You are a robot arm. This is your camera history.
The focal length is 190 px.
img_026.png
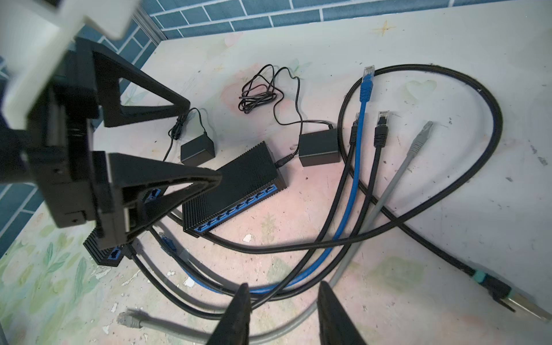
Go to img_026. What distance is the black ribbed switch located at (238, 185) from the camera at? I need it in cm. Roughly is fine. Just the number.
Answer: 25
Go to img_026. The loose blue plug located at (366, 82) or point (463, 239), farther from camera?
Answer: loose blue plug located at (366, 82)
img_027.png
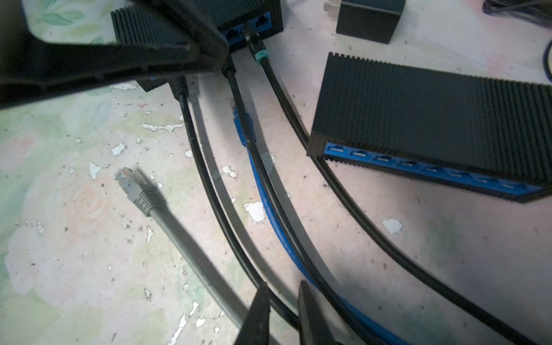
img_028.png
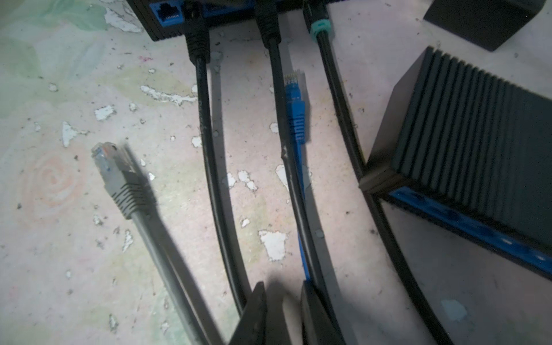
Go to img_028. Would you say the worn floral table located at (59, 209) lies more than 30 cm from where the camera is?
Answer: no
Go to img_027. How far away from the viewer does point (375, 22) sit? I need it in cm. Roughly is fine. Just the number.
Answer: 16
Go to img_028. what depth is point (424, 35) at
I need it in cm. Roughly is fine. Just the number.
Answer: 13
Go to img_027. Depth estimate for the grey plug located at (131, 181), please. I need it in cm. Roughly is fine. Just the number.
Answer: 15
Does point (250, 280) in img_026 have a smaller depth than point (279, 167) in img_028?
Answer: no
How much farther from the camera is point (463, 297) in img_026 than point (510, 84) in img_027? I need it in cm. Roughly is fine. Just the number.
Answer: 4
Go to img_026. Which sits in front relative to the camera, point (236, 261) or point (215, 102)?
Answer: point (236, 261)
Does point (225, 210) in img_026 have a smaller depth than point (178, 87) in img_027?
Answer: no
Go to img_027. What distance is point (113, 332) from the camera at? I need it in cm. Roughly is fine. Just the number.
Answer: 13
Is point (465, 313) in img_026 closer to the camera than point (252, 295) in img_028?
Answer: no
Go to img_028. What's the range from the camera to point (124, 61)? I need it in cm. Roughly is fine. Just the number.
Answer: 13
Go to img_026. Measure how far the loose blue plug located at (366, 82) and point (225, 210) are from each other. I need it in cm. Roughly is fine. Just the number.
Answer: 24
